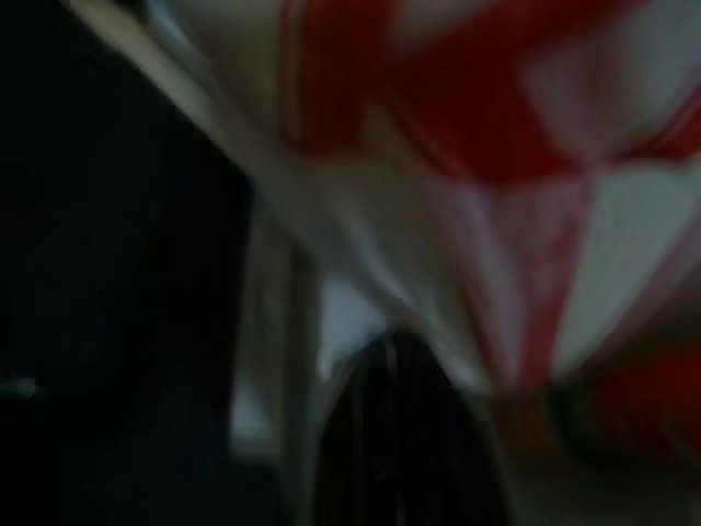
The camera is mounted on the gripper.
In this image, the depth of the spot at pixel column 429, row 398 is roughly 8.3 cm.
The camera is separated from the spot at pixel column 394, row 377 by 8.7 cm.
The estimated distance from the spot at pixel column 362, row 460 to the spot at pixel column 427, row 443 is 1.2 cm.
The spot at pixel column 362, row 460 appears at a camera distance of 7.4 cm.
